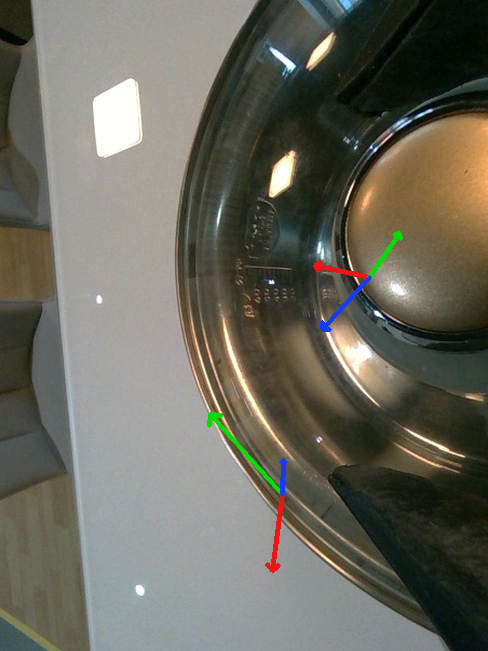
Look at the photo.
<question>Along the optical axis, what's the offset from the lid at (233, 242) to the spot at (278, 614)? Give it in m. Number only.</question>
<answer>0.168</answer>
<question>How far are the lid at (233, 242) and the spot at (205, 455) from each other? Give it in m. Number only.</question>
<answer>0.260</answer>
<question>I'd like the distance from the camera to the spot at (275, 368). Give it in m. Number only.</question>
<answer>0.194</answer>
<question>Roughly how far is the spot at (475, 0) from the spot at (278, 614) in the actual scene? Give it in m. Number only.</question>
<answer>0.424</answer>
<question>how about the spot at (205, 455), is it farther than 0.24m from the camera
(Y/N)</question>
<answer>Y</answer>
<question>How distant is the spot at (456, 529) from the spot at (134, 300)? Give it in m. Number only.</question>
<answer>0.404</answer>
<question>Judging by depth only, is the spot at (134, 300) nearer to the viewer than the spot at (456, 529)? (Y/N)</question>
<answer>N</answer>
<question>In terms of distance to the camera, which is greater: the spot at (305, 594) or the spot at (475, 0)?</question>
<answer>spot at (305, 594)</answer>
